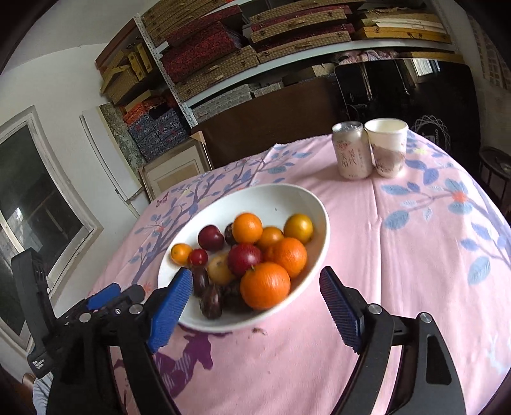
If the paper cup and the big orange @ x=264, y=285 were towed in a line straight toward the camera, would the paper cup be in front? Return JSON.
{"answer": "no"}
To put a marker next to the paper cup on the side farthest from the big orange @ x=264, y=285, should it go on the right or left of the paper cup in the photo? Return JSON.
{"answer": "right"}
Scanning this photo from top to bottom, which do you reach first, the paper cup or the big orange @ x=264, y=285? Return JSON.
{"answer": "the paper cup"}
For a person facing the camera, which one is on their left, the big orange @ x=264, y=285 or the paper cup? Return JSON.
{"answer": "the paper cup"}
Suppose we store range-from-camera for the paper cup and the big orange @ x=264, y=285. Which gets the maximum of the two ranges, the paper cup or the big orange @ x=264, y=285? Return JSON.
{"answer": "the paper cup"}
